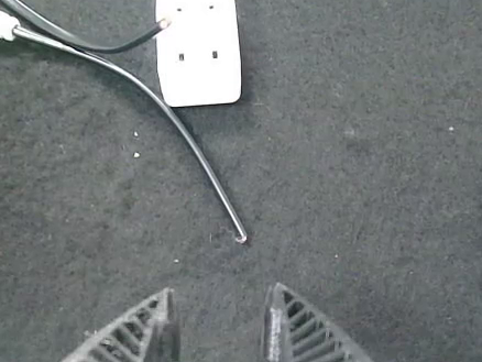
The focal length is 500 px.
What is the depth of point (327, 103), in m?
0.198
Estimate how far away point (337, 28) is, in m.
0.206
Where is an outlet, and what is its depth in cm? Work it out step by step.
Position in the image: (198, 47)
Opposite edges: (156, 45), (239, 45)
Size in the image = 239 - 156 = 83 px
Real size ≈ 3.0 cm
Depth = focal length * real size / size in the image = 500 * 3.0 / 83 = 18.1 cm
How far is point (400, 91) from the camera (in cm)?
19.9
